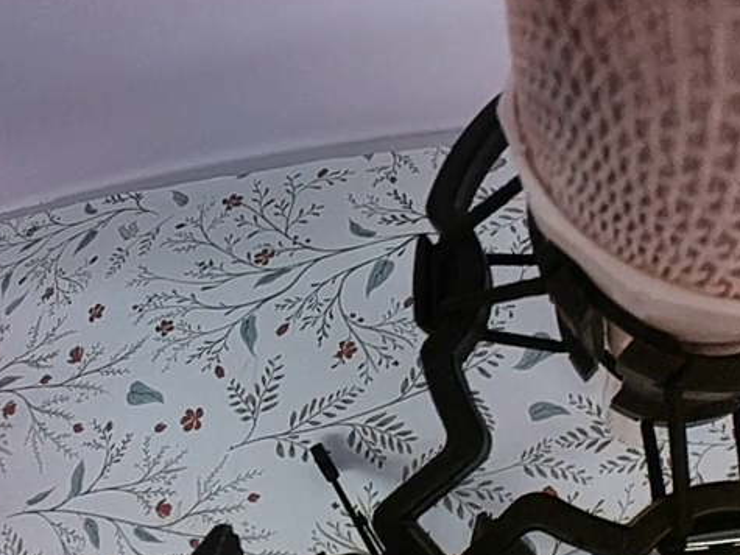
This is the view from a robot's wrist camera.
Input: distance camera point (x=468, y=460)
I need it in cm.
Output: 8.4 centimeters.
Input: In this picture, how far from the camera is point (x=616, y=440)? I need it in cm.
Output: It's about 26.2 centimeters away.
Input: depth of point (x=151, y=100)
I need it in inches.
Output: The camera is 16.8 inches from point (x=151, y=100).
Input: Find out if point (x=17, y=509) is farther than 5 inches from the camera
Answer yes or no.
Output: Yes.
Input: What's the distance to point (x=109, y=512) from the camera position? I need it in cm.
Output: I'd estimate 28.1 centimeters.
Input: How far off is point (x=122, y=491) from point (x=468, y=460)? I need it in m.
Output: roughly 0.287 meters
